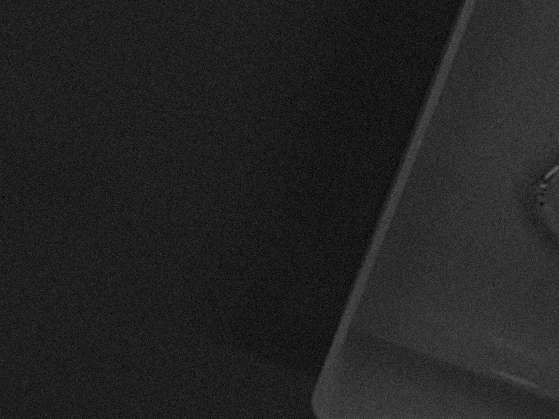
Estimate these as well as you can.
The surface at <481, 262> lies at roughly 18.7 inches from the camera.
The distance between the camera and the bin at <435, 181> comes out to 18.3 inches.
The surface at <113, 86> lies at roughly 18.5 inches from the camera.
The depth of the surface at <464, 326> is 19.2 inches.
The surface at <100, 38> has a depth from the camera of 18.2 inches.
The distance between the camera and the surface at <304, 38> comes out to 17.7 inches.
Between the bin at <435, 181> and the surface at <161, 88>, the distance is 6.6 inches.
